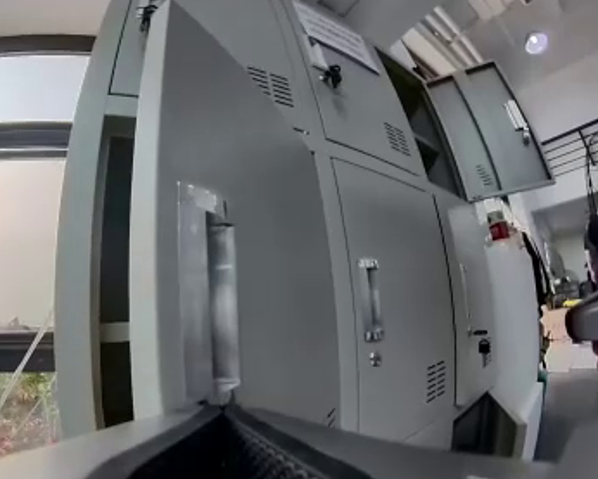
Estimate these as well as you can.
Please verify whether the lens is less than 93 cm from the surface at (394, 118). yes
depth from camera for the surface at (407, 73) 78.8 cm
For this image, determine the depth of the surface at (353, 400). 30.1 cm
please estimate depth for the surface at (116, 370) 17.8 cm
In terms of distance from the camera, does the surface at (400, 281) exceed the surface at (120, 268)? yes
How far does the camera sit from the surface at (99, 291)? 18.5 cm
